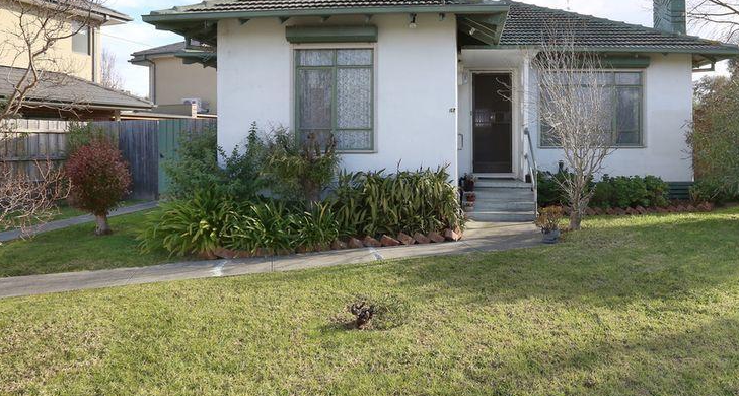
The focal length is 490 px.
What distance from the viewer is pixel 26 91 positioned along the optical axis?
4.90m

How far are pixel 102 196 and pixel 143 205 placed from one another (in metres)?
4.79

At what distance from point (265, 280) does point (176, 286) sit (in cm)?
98

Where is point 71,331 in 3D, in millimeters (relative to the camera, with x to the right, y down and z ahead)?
(-2609, 1156, 5010)

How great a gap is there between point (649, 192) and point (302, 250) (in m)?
7.79

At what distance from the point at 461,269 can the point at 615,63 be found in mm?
7847

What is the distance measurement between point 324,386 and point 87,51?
61.0ft

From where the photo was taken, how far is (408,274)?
621cm

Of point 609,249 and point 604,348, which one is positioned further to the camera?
point 609,249

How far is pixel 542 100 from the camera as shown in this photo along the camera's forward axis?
369 inches

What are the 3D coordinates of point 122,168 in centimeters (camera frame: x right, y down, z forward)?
(-433, -60, 952)

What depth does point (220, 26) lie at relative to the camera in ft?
29.6

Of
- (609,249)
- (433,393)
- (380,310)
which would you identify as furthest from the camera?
(609,249)

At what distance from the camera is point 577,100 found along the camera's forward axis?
8.13m

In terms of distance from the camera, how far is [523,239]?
788cm

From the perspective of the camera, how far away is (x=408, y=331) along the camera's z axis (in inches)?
176

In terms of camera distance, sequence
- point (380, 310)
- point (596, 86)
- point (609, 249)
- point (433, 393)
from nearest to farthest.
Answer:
point (433, 393)
point (380, 310)
point (609, 249)
point (596, 86)

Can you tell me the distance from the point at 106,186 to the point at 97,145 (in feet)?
3.58

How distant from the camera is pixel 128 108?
17316 mm

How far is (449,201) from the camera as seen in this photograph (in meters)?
8.21

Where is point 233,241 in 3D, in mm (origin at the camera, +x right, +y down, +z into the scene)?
(-1953, 601, 7776)

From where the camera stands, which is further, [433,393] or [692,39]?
[692,39]

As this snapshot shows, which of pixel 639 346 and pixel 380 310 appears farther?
pixel 380 310
